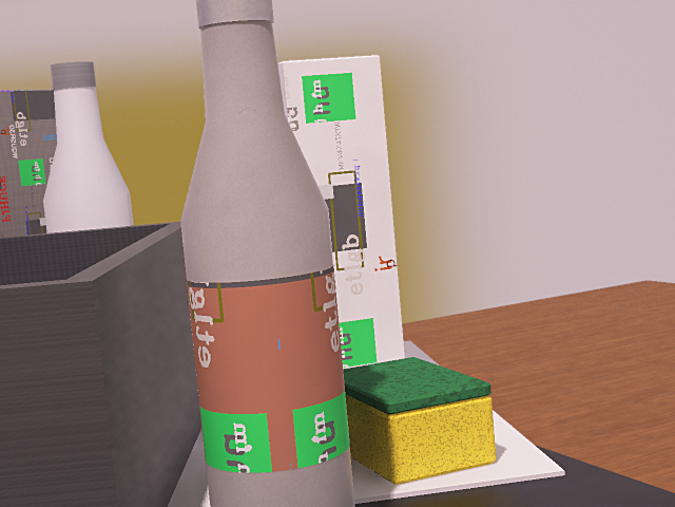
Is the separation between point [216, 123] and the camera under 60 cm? Yes.
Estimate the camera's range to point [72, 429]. Estimated at 41.2 cm.
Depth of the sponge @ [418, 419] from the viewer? The depth is 52.0 cm.
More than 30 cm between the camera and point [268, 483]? Yes.
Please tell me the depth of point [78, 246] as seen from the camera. It's 69.3 cm away.
